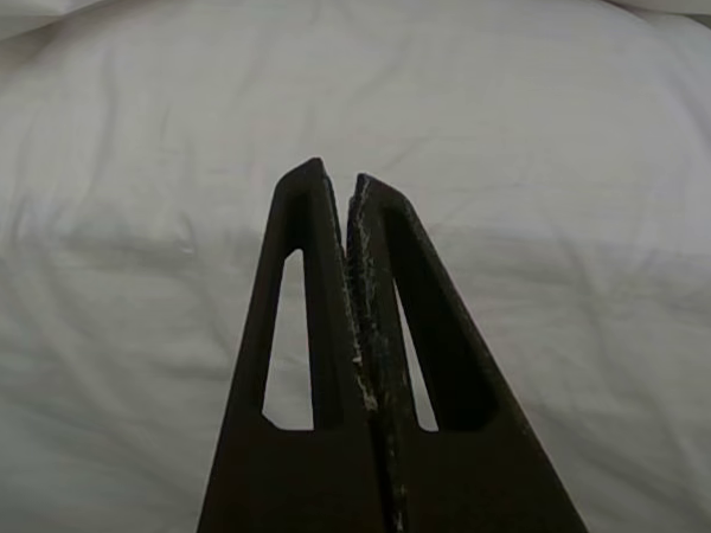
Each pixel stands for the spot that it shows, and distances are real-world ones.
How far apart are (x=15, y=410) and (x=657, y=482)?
0.881 ft

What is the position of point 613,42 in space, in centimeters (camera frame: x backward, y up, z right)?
(-31.6, 9.1, 10.3)

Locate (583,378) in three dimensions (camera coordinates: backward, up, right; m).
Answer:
(-0.295, -0.041, 0.083)

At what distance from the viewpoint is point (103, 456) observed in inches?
13.52

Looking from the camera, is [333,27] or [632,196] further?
[333,27]

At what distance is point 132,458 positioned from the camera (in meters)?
0.341

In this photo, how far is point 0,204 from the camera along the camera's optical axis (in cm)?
28.0

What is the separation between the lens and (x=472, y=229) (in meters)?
0.279

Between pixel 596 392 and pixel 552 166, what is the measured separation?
0.282ft

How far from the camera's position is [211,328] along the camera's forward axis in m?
0.294

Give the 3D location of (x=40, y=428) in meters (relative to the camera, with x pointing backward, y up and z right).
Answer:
(-0.336, -0.072, -0.141)

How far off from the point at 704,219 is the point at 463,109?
0.307 ft

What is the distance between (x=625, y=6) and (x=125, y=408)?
0.276 meters

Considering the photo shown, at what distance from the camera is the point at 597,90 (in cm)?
30.0

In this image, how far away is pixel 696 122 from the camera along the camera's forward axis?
0.299 m

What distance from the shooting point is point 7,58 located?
307 millimetres

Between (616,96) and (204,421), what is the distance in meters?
0.208

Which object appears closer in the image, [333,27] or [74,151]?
[74,151]

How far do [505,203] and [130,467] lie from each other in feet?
0.669

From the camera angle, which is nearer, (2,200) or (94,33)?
(2,200)

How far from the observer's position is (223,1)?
32.4cm
